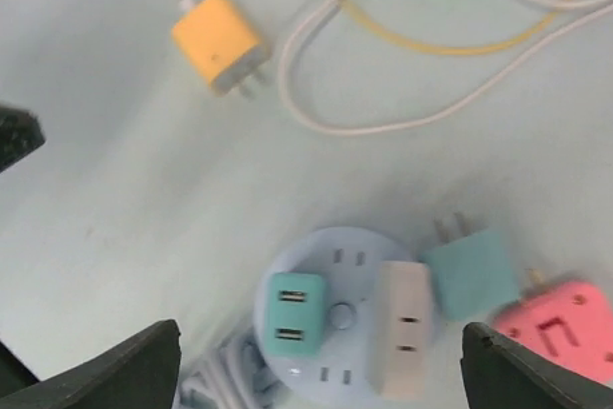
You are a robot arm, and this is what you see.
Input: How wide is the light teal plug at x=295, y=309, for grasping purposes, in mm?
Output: 28 mm
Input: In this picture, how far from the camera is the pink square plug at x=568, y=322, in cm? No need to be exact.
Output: 29 cm
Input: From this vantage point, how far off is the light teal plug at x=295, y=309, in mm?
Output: 247 mm
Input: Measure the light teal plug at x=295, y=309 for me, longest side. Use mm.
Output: 39 mm
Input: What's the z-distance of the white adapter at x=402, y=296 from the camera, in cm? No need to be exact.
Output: 23 cm
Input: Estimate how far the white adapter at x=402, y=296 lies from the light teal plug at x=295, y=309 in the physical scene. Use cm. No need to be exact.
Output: 5 cm
